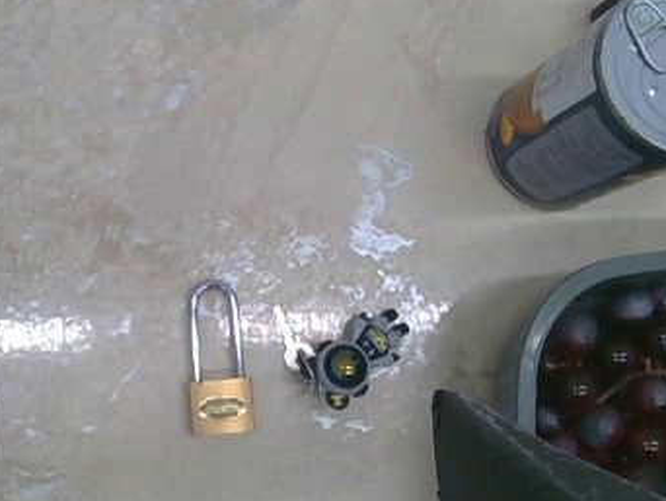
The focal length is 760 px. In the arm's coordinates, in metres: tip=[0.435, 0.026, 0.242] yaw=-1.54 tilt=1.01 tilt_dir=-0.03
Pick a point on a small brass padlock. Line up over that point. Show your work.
Small brass padlock: pixel (222, 404)
Spot straight below the gripper: (182, 404)
Error right in the image ≈ 0.019 m
Error up in the image ≈ -0.001 m
Image right, in the arm's axes = (cos(yaw), sin(yaw)) = (cos(-1.54), sin(-1.54)) = (0.031, -1.000)
Image up, in the arm's axes = (-sin(yaw), cos(yaw)) = (1.000, 0.031)
Move = error right × image right + error up × image up = 0.019 × (0.031, -1.000) + (-0.001) × (1.000, 0.031) = (0.000, -0.019) m
Target = tip + move = (0.435, 0.026) + (0.000, -0.019) = (0.435, 0.007) m
Length of the move = √(0.000² + (-0.019)²) = 0.019 m
Lined up to begin with (within 0.02 m)? 0.019 < 0.02, so yes
